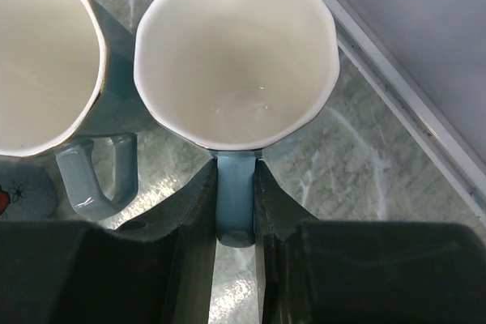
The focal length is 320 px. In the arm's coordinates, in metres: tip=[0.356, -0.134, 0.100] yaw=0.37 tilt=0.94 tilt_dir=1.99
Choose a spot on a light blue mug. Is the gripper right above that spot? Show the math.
Light blue mug: pixel (236, 57)
Where the gripper would land: (236, 167)
Error right in the picture ≈ 0.000 m
Error up in the picture ≈ 0.052 m
Picture right, in the arm's axes = (cos(yaw), sin(yaw)) = (cos(0.37), sin(0.37)) = (0.932, 0.362)
Picture up, in the arm's axes = (-sin(yaw), cos(yaw)) = (-0.362, 0.932)
Move = error right × picture right + error up × picture up = 0.000 × (0.932, 0.362) + 0.052 × (-0.362, 0.932) = (-0.019, 0.048) m
New position = tip + move = (0.356, -0.134) + (-0.019, 0.048) = (0.337, -0.086) m
Length of the move = √((-0.019)² + 0.048²) = 0.052 m
Lined up (within 0.02 m)? 0.052 ≥ 0.02, so no
